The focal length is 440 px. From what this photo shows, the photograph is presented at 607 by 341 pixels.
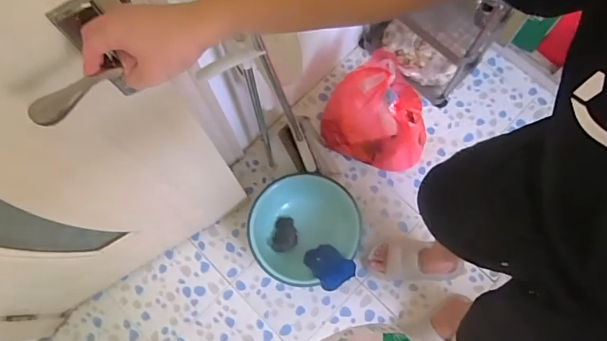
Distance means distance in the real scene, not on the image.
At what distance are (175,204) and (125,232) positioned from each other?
5.45 inches

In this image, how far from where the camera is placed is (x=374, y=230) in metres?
1.41

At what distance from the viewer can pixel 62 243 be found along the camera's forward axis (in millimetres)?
981

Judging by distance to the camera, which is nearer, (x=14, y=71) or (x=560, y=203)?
(x=560, y=203)

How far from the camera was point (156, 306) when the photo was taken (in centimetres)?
139.4

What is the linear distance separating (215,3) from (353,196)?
106.9cm

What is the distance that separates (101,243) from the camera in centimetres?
109.1

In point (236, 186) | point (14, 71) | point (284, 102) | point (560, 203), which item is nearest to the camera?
point (560, 203)

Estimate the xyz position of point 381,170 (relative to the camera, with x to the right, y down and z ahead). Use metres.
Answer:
(0.258, -0.001, 1.452)

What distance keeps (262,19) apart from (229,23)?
3.3 centimetres

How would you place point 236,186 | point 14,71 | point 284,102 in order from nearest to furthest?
point 14,71 < point 284,102 < point 236,186

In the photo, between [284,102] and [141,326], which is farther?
[141,326]

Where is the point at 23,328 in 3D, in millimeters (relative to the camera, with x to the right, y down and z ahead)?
(-775, 437, 1208)

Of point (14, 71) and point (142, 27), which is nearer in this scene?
point (142, 27)

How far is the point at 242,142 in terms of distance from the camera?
1.50 m

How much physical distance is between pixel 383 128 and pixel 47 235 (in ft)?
3.04

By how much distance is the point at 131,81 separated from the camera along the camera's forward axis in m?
0.47

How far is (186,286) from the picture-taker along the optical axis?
1.41 metres

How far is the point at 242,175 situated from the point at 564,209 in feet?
4.00

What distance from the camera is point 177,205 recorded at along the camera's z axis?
3.821 ft

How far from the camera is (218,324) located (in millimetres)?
1372

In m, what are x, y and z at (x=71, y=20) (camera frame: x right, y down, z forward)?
(-0.240, -0.156, 0.452)

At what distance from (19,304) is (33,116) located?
2.882 ft
